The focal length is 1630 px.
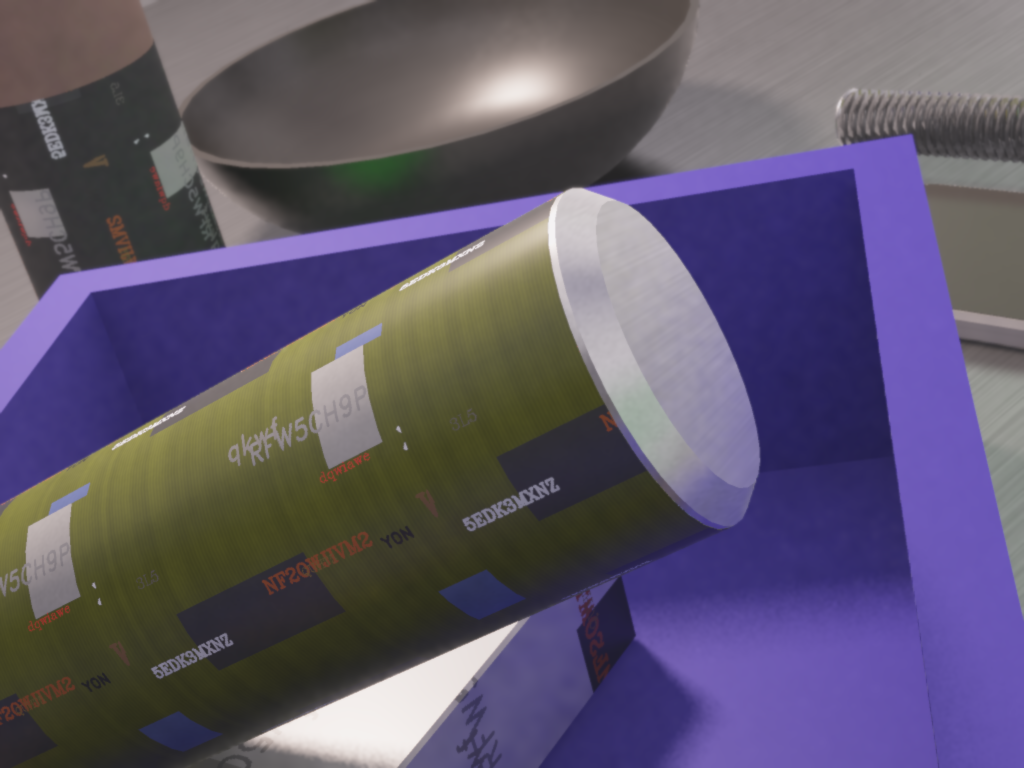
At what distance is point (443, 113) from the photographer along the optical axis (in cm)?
62.6

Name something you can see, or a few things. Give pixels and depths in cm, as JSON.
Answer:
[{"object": "bowl", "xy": [431, 96], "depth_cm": 63.0}]

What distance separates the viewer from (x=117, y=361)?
38.5 centimetres

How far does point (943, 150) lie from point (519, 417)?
0.318 meters

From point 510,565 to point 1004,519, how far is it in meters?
0.164

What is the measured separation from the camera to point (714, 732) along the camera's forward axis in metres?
0.308

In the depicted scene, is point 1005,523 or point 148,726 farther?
point 1005,523

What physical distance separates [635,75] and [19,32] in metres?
0.179

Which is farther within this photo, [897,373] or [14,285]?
[14,285]

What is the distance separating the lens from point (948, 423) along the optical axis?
0.818 ft

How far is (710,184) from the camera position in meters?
0.348

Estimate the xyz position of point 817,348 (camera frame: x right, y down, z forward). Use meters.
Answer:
(0.068, -0.008, 0.361)

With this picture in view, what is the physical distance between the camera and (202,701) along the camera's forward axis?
0.243 m

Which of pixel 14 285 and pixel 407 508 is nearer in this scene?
pixel 407 508

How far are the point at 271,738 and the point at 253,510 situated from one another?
0.241ft

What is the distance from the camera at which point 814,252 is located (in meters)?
0.349

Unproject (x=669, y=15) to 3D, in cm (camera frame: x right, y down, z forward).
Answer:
(5.5, -12.9, 57.2)

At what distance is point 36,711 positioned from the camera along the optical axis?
248mm
